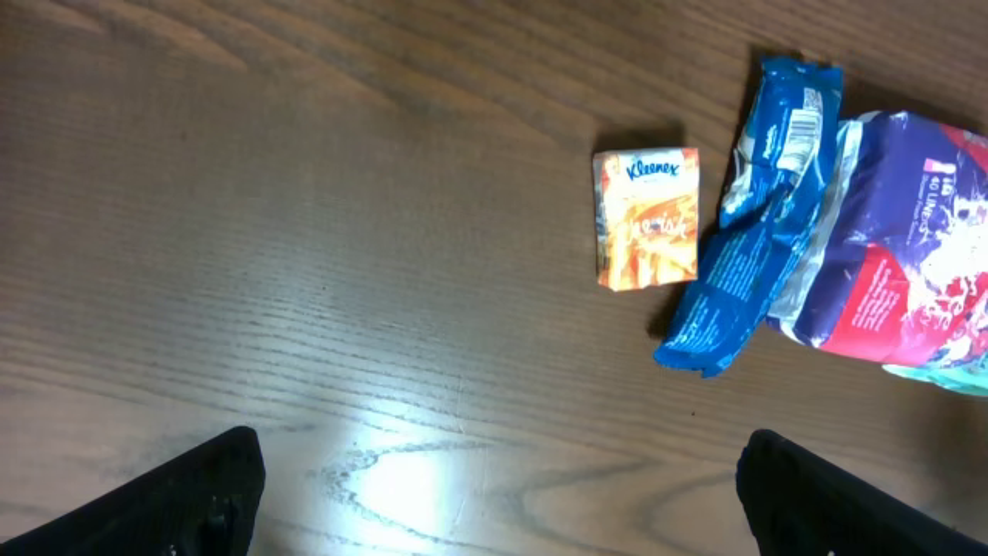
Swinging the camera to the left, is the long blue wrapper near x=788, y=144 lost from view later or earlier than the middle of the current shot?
earlier
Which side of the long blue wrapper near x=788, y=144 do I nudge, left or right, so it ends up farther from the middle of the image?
left
